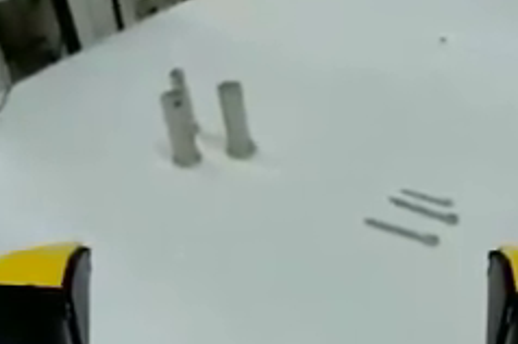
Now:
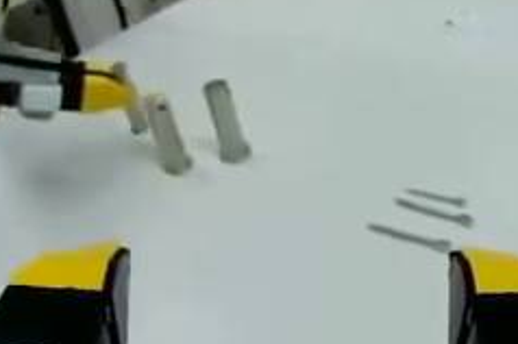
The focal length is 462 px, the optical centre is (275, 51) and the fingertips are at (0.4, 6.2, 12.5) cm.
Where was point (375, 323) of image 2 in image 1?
[371, 307]
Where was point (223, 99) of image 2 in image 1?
[234, 98]
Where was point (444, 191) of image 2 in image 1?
[434, 193]
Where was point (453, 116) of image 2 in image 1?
[444, 126]
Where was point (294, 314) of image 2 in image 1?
[297, 297]
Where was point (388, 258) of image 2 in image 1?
[384, 253]
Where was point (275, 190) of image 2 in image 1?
[280, 185]
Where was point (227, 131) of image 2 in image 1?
[236, 129]
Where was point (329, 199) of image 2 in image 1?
[330, 196]
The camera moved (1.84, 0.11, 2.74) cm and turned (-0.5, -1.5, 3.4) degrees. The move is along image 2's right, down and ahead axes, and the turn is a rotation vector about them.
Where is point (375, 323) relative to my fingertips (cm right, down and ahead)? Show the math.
Same point in image 1: (371, 307)
Lens distortion: too large to triangulate
Depth by eye: about 20.4 cm
Right of the camera: about 5.2 cm
Down from the camera: about 14.0 cm
Offset = (right, down, depth) - fingertips = (5.2, 14.0, 20.4) - (0.4, 6.2, 12.5) = (4.8, 7.8, 7.9) cm
Between the fingers? no
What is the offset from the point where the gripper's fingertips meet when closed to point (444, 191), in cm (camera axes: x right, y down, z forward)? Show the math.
Same point in image 1: (434, 193)
Lens distortion: too large to triangulate
Depth by eye: about 28.2 cm
Right of the camera: about 11.2 cm
Down from the camera: about 9.3 cm
Offset = (right, down, depth) - fingertips = (11.2, 9.3, 28.2) - (0.4, 6.2, 12.5) = (10.8, 3.1, 15.7) cm
Between the fingers? no
